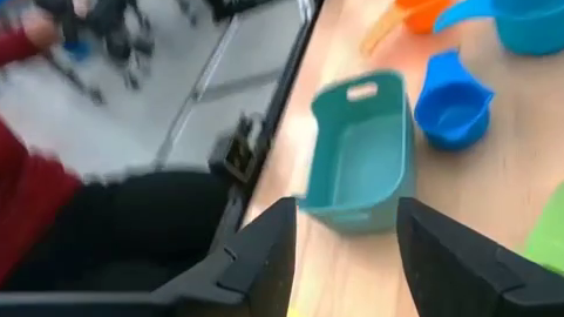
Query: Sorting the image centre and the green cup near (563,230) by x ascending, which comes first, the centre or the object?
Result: The centre.
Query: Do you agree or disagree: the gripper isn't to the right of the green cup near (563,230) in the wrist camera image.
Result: Agree.
